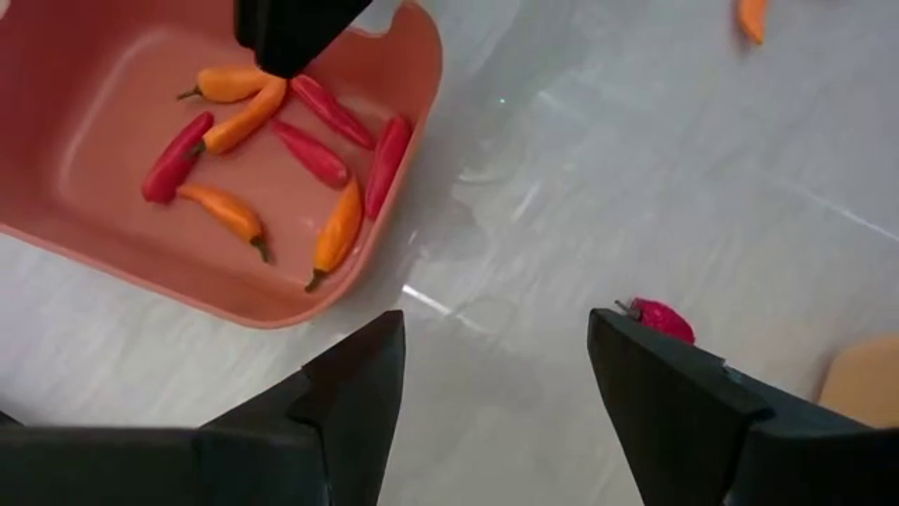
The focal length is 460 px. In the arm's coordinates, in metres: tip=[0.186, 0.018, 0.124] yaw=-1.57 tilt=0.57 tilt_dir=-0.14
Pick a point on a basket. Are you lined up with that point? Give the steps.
Basket: at (401, 63)
Where the gripper would land: (450, 347)
Error right in the picture ≈ -0.029 m
Error up in the picture ≈ 0.130 m
Picture right, in the arm's axes = (cos(yaw), sin(yaw)) = (cos(-1.57), sin(-1.57)) = (0.001, -1.000)
Picture up, in the arm's axes = (-sin(yaw), cos(yaw)) = (1.000, 0.001)
Move = error right × picture right + error up × picture up = -0.029 × (0.001, -1.000) + 0.130 × (1.000, 0.001) = (0.130, 0.029) m
New position = tip + move = (0.186, 0.018) + (0.130, 0.029) = (0.316, 0.047) m
Length of the move = √(0.130² + 0.029²) = 0.133 m
Lined up (within 0.02 m)? 0.133 ≥ 0.02, so no
